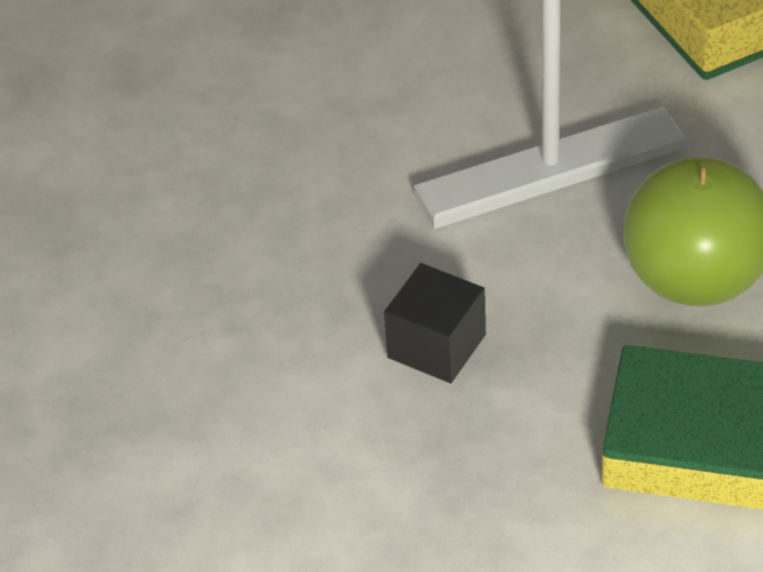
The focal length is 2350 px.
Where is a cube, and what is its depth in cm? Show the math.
Pixel: (435, 322)
Endpoints: (416, 368), (453, 275)
Size in the image = sqrt((453 - 416)**2 + (368 - 275)**2) = 100 px
True size ~ 5.5 cm
Distance from the camera = focal length * true size / size in the image = 2350 * 5.5 / 100 = 129.2 cm
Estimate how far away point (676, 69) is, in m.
1.431
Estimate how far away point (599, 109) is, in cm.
141.1
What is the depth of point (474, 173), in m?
1.363
